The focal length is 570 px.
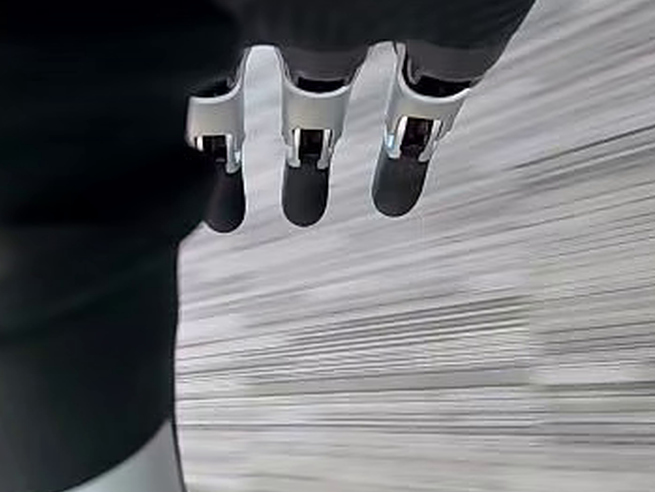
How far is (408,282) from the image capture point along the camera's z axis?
0.751 metres

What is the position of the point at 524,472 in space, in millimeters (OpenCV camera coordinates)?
(218, 252, 643)

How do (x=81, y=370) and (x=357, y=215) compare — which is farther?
(x=357, y=215)

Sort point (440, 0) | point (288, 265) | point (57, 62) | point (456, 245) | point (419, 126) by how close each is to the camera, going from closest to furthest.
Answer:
1. point (57, 62)
2. point (440, 0)
3. point (419, 126)
4. point (456, 245)
5. point (288, 265)

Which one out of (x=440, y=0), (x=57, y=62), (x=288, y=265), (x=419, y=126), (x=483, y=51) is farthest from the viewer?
(x=288, y=265)

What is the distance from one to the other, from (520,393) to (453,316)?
11.5 centimetres

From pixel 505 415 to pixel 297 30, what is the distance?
652mm

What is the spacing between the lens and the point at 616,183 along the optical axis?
602mm

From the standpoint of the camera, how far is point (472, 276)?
696mm

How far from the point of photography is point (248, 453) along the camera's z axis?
91.8 centimetres

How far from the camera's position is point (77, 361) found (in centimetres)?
5.6

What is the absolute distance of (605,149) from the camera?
61.0cm

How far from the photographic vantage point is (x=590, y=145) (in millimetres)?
620

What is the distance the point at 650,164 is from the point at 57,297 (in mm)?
635

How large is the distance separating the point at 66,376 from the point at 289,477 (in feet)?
2.872

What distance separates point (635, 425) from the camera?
581mm

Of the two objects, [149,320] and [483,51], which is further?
[483,51]

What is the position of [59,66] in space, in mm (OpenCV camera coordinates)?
(-23, -15, 46)

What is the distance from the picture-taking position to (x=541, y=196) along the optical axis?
648 millimetres

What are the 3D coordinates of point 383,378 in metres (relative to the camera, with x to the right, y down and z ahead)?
(0.075, 0.179, 0.767)

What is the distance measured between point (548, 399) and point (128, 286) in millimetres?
649

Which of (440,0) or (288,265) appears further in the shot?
(288,265)

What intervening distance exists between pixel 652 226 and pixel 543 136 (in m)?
0.145
